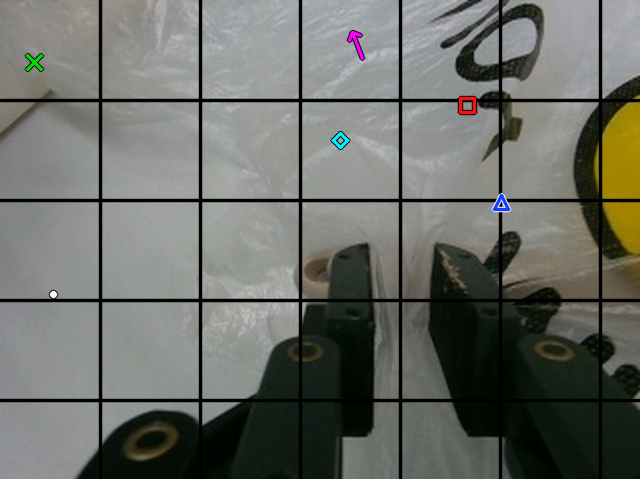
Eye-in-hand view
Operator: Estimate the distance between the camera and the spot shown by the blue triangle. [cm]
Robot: Roughly 12.5 centimeters
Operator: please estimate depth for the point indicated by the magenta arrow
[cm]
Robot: Roughly 18.9 centimeters
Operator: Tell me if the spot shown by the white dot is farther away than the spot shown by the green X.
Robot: Nope
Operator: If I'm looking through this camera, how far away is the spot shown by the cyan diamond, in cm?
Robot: Roughly 16.5 centimeters
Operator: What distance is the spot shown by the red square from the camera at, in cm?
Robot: Roughly 15.4 centimeters
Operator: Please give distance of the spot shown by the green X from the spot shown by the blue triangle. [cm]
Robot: Roughly 21.7 centimeters
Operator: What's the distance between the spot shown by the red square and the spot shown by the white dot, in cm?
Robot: Roughly 17.5 centimeters
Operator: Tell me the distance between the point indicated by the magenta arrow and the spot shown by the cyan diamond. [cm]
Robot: Roughly 5.8 centimeters
